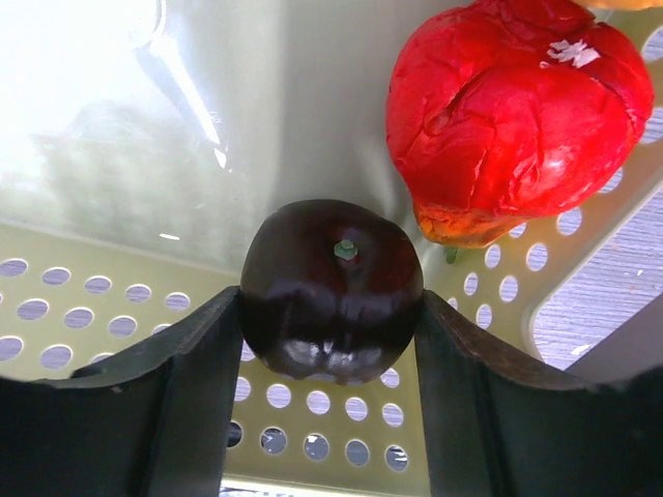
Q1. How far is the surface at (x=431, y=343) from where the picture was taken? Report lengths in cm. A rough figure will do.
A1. About 12 cm.

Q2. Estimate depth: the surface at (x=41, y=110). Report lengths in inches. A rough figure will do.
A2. About 5 in.

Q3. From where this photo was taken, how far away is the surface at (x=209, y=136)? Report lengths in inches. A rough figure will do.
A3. About 5 in.

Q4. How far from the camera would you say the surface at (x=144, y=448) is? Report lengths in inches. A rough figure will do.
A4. About 3 in.

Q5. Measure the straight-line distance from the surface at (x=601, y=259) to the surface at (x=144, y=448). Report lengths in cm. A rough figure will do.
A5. About 18 cm.

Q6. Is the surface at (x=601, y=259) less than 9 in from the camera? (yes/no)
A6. Yes.

